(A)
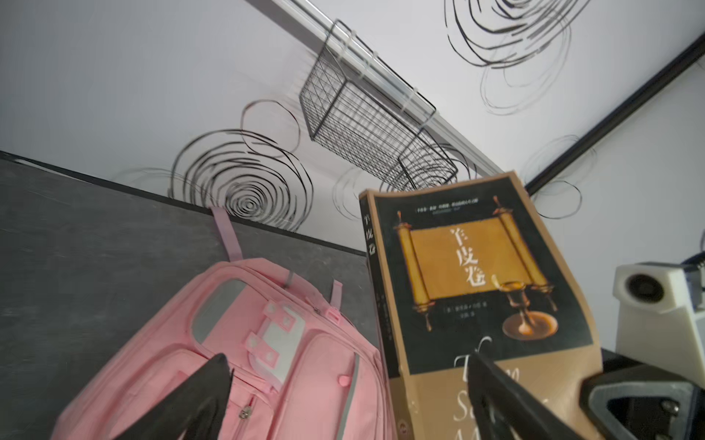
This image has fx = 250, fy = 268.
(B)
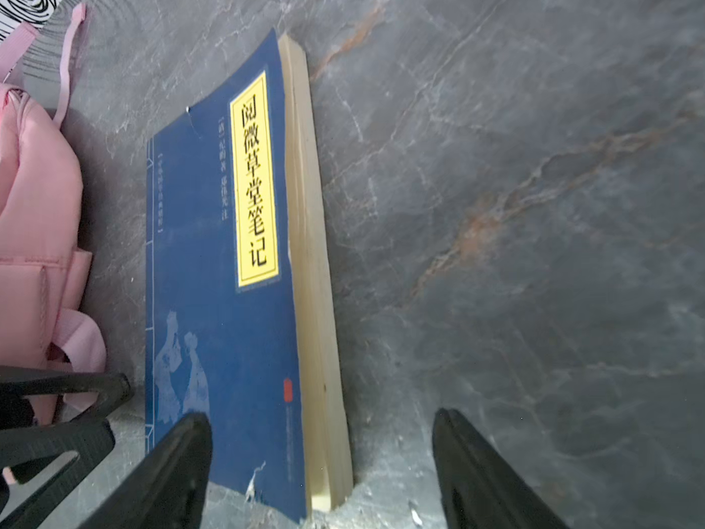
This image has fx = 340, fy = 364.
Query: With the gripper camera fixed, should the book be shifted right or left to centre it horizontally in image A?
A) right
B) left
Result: B)
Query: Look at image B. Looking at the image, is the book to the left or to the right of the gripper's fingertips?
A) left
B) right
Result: A)
